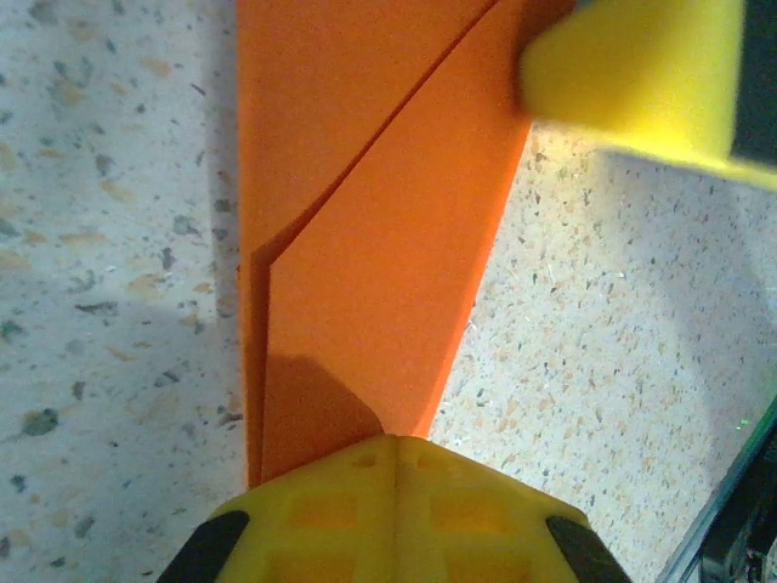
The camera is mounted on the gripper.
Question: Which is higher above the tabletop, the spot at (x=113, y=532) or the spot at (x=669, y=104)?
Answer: The spot at (x=669, y=104).

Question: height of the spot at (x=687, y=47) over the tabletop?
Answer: 3 cm.

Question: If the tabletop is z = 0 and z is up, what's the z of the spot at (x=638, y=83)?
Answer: 3 cm.

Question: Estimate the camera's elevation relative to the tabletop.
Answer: 7 cm.

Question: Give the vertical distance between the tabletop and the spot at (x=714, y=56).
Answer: 4 cm.

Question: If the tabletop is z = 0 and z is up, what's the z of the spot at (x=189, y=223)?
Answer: 0 cm.

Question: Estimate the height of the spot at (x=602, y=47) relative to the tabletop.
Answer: 2 cm.

